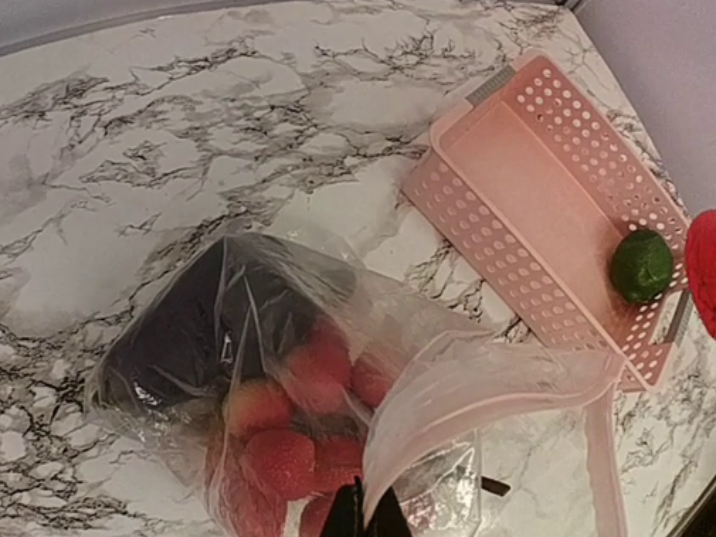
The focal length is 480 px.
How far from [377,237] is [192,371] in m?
0.201

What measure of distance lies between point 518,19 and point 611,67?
0.199 meters

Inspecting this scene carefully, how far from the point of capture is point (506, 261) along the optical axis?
37.6cm

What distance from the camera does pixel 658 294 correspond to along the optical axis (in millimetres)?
427

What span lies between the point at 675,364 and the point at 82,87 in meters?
0.689

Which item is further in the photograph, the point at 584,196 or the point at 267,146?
the point at 584,196

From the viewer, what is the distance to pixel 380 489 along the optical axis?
8.5 centimetres

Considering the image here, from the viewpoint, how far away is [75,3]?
0.351 meters

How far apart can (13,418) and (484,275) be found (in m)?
0.393

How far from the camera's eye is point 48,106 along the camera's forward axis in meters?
0.334

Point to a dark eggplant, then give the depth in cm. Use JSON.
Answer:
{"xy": [204, 325], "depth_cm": 25.1}

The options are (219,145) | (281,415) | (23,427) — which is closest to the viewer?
(281,415)

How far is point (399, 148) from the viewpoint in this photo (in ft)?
1.414

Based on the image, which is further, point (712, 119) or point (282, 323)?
point (712, 119)

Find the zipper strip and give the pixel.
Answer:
(509, 396)

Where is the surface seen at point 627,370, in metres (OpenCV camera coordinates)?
(0.222, 0.085, 0.347)

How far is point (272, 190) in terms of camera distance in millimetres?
378

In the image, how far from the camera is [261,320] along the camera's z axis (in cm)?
25.3

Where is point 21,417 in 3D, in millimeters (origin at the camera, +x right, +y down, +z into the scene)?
(-234, 105, 266)
